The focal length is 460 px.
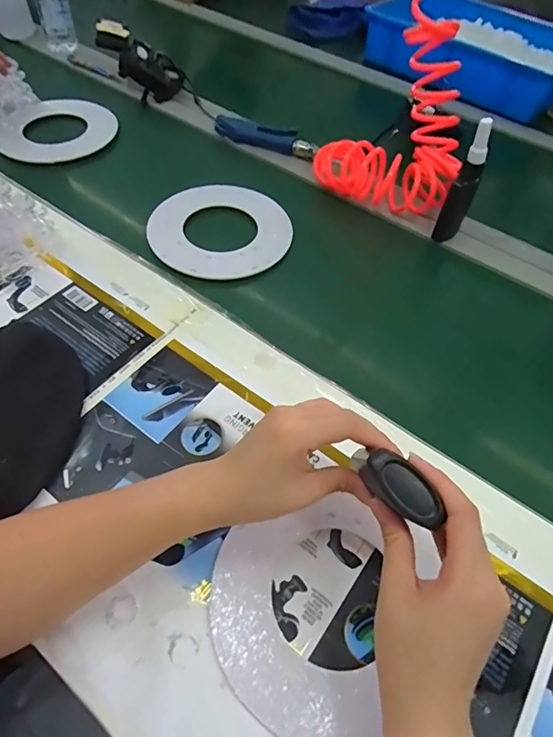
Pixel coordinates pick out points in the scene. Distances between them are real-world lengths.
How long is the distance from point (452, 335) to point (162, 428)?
456 millimetres

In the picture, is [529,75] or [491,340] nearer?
[491,340]

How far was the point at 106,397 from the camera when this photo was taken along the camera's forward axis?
0.475 meters

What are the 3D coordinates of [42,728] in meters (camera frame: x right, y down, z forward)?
(-0.205, 0.315, 0.405)

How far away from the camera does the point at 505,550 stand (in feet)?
1.335

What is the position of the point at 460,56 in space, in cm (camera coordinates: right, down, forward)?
(33.8, -57.5, 85.2)

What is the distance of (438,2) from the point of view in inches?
39.61

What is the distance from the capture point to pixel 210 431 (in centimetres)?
45.8

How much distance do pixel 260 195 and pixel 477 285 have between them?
1.101 ft

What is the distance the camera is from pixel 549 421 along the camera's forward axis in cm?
66.2

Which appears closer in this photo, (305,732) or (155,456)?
(305,732)

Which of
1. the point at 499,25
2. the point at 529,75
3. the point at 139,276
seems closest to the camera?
the point at 139,276

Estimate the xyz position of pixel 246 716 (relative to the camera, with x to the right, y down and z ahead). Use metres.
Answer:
(-0.021, 0.245, 0.328)

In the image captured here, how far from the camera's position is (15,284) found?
1.813 ft

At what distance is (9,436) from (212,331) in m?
0.229

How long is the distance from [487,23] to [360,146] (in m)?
0.655

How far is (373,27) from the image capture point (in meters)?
0.966

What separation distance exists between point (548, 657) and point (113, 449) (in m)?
0.401

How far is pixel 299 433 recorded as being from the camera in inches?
11.70

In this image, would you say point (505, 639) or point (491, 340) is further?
point (491, 340)

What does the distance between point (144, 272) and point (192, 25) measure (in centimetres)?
98.1

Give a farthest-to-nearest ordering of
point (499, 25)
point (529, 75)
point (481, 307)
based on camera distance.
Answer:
point (499, 25)
point (529, 75)
point (481, 307)

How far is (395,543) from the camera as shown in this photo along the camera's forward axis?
28.6 centimetres
